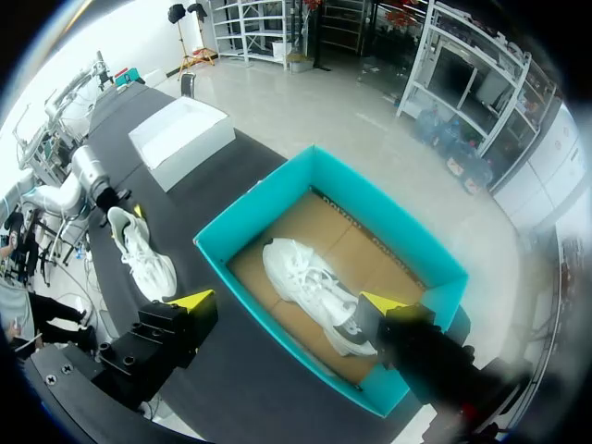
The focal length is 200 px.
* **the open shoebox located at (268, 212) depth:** 40.7cm.
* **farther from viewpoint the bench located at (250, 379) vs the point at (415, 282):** The point at (415, 282).
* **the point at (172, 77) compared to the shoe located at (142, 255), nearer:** The shoe located at (142, 255).
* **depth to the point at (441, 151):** 164.4cm.
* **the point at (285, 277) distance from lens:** 32.6cm.
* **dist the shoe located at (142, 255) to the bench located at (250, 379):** 34.7cm.
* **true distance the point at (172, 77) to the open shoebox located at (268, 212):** 494.3cm.
